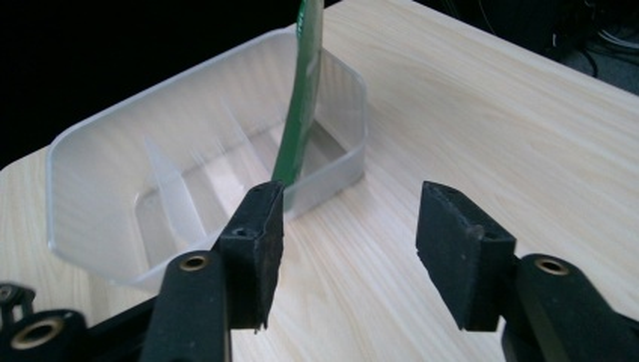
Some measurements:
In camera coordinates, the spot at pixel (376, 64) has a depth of 15.9 inches.
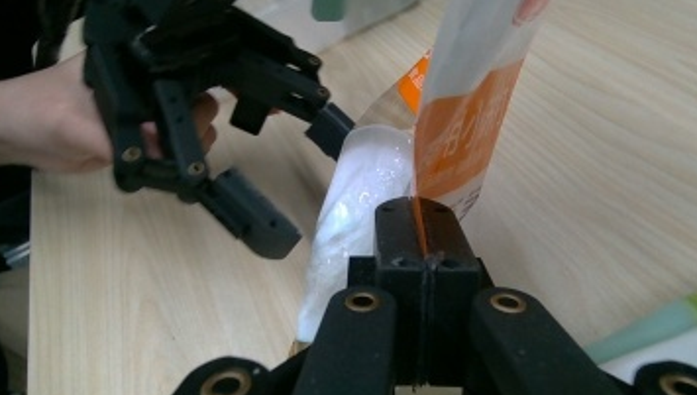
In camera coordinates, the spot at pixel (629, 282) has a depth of 7.3 inches.
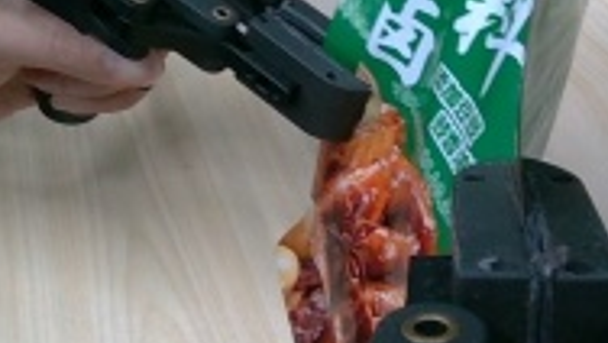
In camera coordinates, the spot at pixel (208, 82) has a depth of 14.3 inches.
